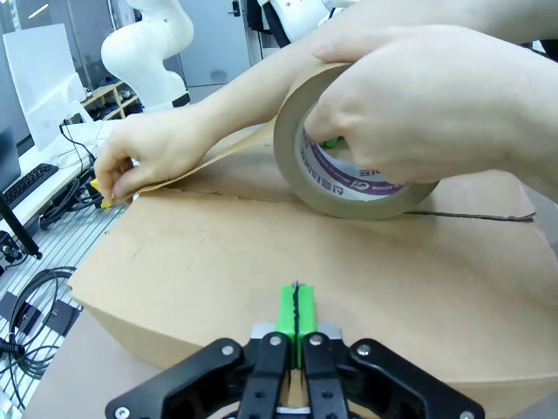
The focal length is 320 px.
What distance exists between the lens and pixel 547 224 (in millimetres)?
319

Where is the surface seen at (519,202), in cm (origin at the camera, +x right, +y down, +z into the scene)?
(20.3, -1.3, 21.8)

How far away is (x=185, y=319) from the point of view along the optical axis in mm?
168

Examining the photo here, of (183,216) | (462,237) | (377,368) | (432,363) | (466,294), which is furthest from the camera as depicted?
(183,216)

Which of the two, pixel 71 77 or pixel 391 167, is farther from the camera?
pixel 71 77

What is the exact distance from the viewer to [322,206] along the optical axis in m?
0.22

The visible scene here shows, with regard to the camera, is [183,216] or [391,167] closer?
[391,167]

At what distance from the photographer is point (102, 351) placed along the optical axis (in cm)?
26.2

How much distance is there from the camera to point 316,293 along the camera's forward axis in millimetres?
170

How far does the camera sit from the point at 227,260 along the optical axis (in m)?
0.19

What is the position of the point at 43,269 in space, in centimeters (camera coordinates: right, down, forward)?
(-50.0, 10.9, 51.3)

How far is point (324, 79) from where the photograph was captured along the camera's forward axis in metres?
0.17

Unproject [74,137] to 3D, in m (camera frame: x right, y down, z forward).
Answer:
(-0.763, -0.289, 0.948)

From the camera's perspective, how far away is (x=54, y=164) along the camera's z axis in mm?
822

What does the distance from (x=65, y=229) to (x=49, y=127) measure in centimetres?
31.6

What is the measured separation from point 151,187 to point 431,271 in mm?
245

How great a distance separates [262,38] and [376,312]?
4181 millimetres

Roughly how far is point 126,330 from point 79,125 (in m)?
1.19

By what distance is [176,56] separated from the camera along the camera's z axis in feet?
12.00

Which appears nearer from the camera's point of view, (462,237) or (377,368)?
(377,368)

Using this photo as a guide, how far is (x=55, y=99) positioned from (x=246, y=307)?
0.98 metres

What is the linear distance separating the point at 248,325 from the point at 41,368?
492 millimetres

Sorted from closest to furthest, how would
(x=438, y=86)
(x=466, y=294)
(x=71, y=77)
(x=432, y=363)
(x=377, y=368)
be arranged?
(x=377, y=368), (x=438, y=86), (x=432, y=363), (x=466, y=294), (x=71, y=77)
